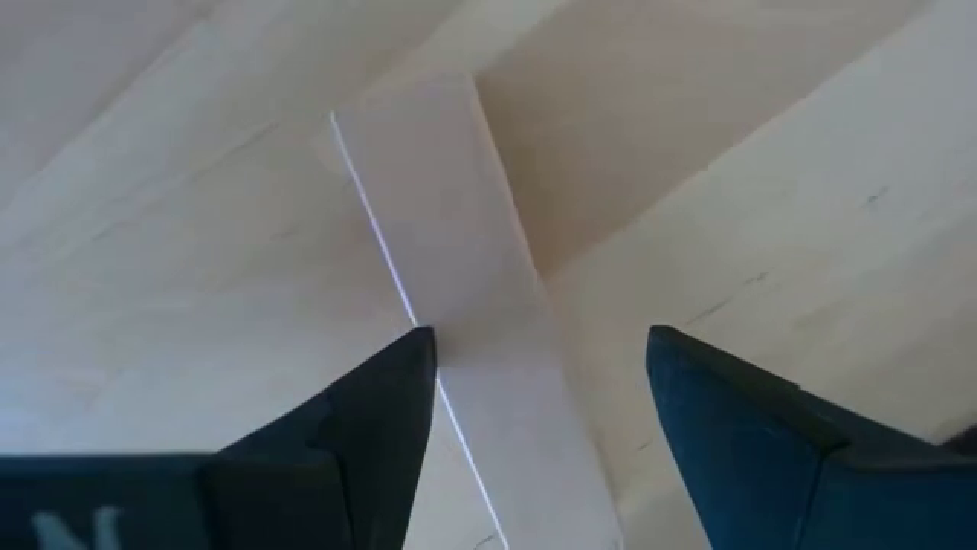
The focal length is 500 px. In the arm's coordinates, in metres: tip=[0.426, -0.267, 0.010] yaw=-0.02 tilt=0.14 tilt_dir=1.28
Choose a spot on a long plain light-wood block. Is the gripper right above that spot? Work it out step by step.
Long plain light-wood block: at (444, 260)
Spot straight below the gripper: (529, 338)
Offset right in the image ≈ -0.020 m
Offset up in the image ≈ 0.020 m
Image right, in the arm's axes = (cos(yaw), sin(yaw)) = (cos(-0.02), sin(-0.02)) = (1.000, -0.020)
Image up, in the arm's axes = (-sin(yaw), cos(yaw)) = (0.020, 1.000)
Move = offset right × image right + offset up × image up = -0.020 × (1.000, -0.020) + 0.020 × (0.020, 1.000) = (-0.020, 0.020) m
Goal = tip + move = (0.426, -0.267) + (-0.020, 0.020) = (0.406, -0.247) m
Distance to move = √((-0.020)² + 0.020²) = 0.028 m
Lined up (within 0.02 m)? 0.028 ≥ 0.02, so no
